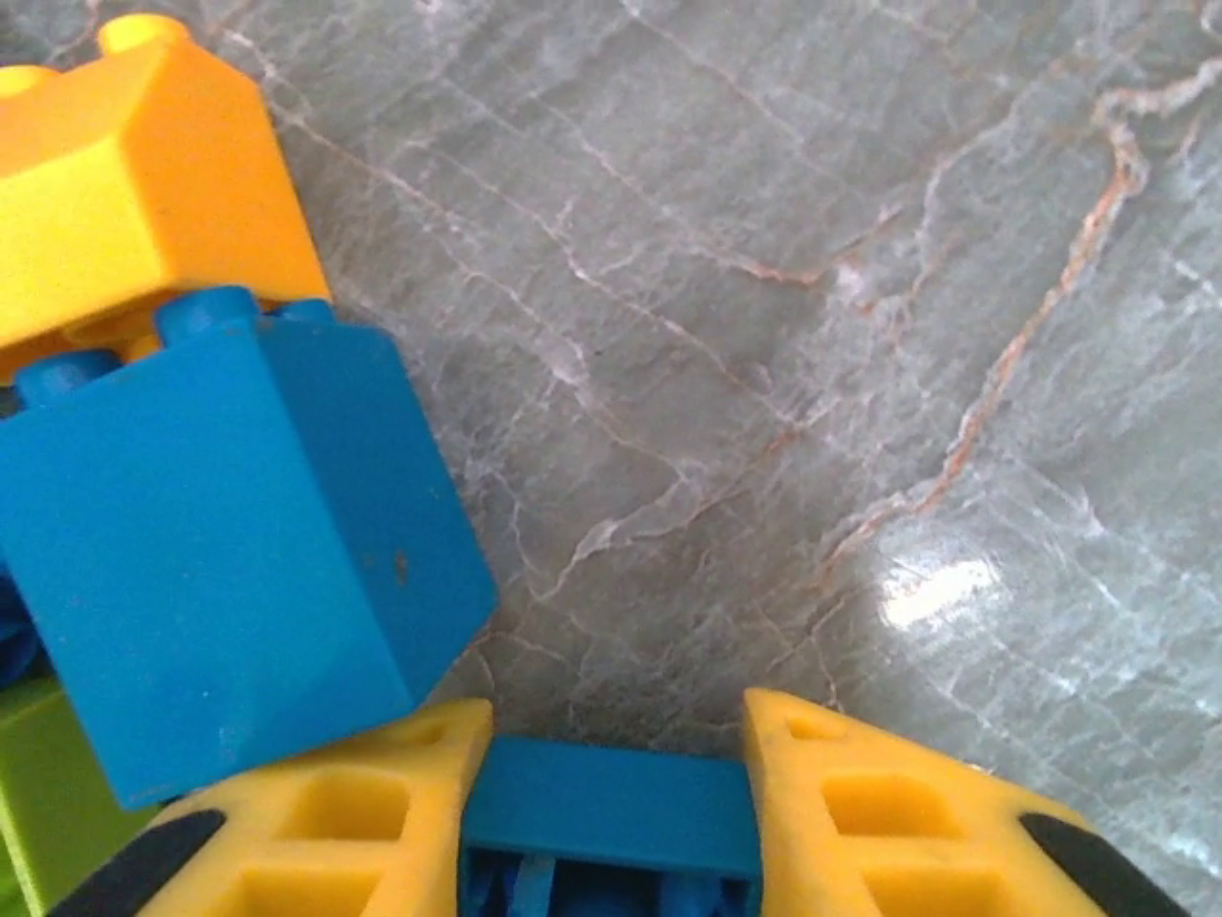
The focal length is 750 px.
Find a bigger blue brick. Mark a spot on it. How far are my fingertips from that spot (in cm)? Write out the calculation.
Where the fingertips would meet: pixel (621, 733), depth ≈ 9.3 cm
Bigger blue brick: pixel (239, 549), depth ≈ 6.6 cm
Forward = object depth − fingertip depth = 6.6 − 9.3 = -2.7 cm
Right of the fingertips ≈ -3.4 cm
Down from the fingertips ≈ -2.7 cm
Distance = √(forward² + right² + down²) = √((-2.7)² + (-3.4)² + (-2.7)²) = 5.1 cm
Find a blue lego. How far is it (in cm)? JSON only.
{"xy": [575, 830], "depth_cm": 7.3}
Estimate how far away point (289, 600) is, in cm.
6.6
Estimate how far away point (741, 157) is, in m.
0.09
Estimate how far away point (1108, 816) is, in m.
0.09
